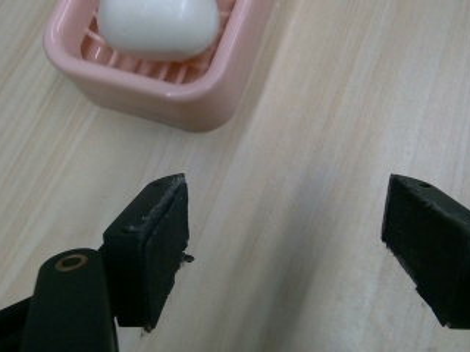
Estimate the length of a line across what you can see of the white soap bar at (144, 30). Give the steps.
Physical size ≈ 4.9 cm
Opposite edges: (99, 30), (218, 30)
Size in the image = 218 − 99 = 119 px
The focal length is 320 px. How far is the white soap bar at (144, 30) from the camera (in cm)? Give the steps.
Depth = focal length × physical size / size in the image = 320 × 4.9 / 119 = 13.2 cm
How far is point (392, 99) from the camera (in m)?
0.160
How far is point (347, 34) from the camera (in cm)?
16.9
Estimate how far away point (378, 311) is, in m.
0.140
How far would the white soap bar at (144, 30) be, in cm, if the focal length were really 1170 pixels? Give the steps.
Depth = focal length × physical size / size in the image = 1170 × 4.9 / 119 = 48.2 cm
